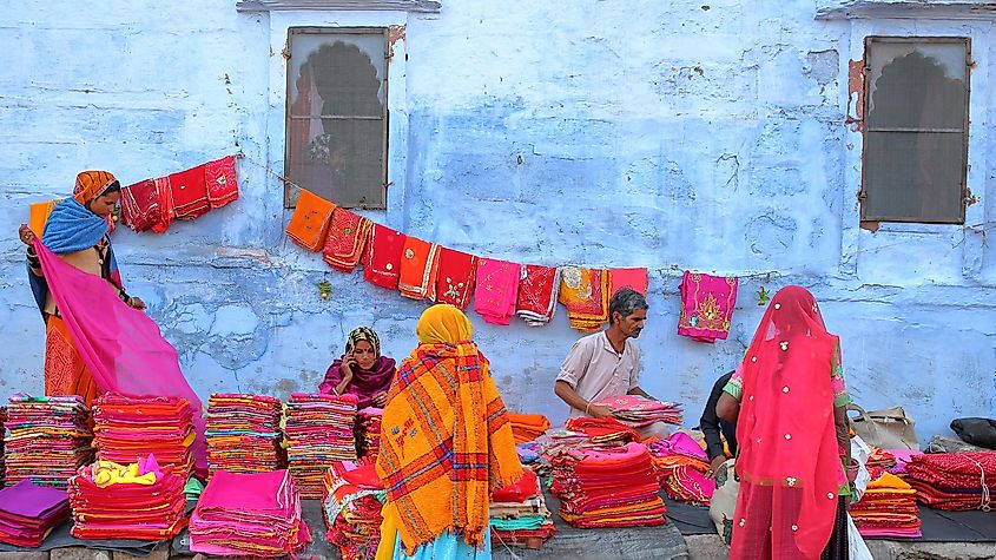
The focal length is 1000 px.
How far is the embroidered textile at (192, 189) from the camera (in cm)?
698.4
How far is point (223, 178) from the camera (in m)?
7.03
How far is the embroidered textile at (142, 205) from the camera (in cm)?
698.4
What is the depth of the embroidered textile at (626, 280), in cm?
704.7
